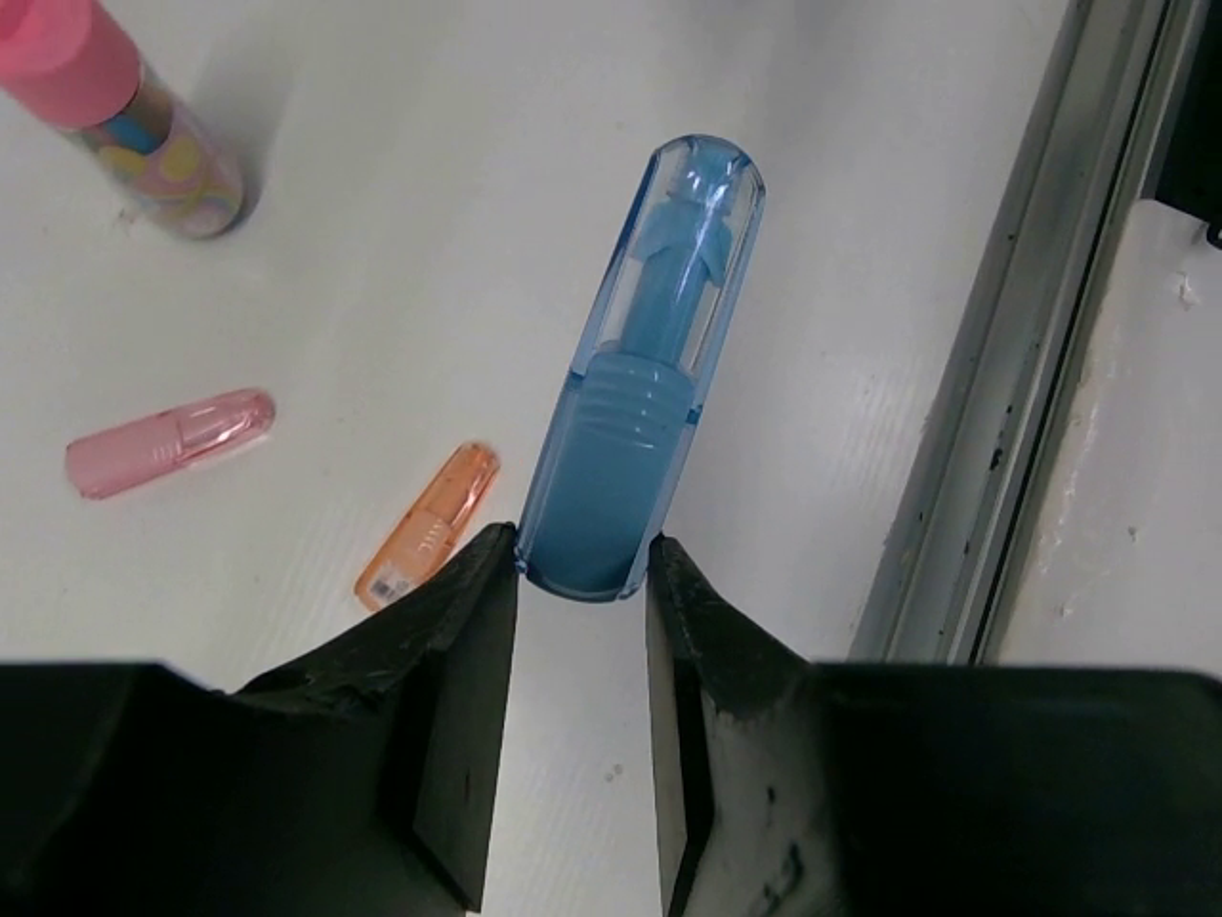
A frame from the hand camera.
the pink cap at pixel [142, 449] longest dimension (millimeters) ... 88
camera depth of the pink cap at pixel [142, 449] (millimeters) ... 321
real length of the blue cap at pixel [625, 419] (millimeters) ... 85
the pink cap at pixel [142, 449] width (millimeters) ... 25
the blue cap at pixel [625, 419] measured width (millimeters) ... 24
